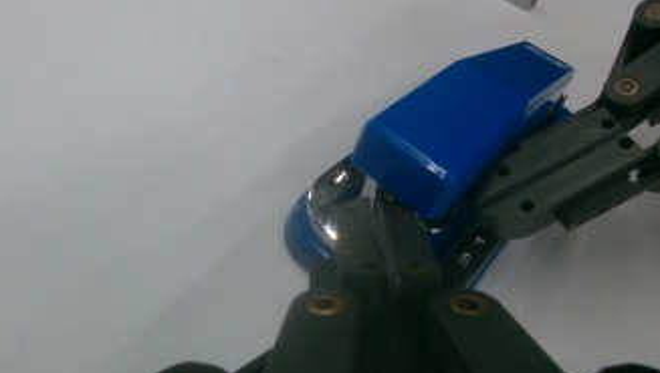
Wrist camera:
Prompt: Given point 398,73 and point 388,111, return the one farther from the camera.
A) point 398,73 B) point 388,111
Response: A

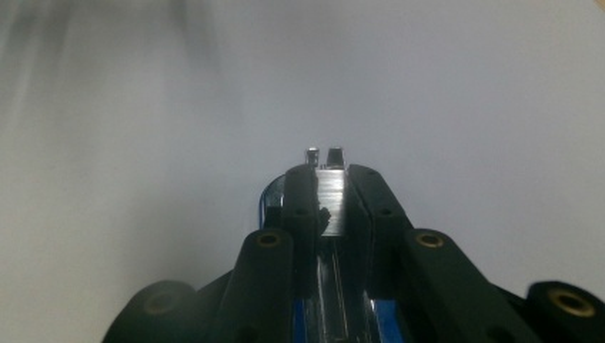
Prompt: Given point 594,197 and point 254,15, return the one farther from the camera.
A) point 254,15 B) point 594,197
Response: A

